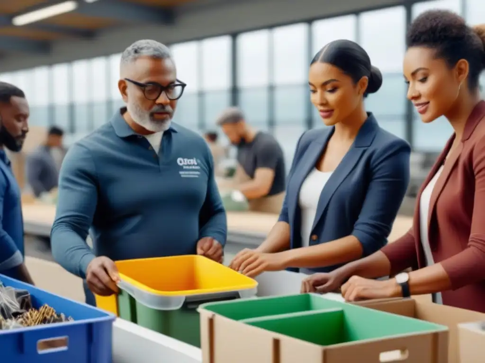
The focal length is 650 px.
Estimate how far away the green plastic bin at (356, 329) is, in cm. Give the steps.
Edge pixels: (242, 320), (444, 328)
True size: about 35.5 cm
Apparent size = sqrt((444 - 242)^2 + (328 - 320)^2) = 202 px
Depth = focal length * true size / apparent size = 650 * 35.5 / 202 = 114.2 cm
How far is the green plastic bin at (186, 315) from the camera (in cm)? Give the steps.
Edge pixels: (117, 295), (254, 295)
True size: about 29.6 cm
Apparent size = 254 - 117 = 137 px
Depth = focal length * true size / apparent size = 650 * 29.6 / 137 = 140.4 cm
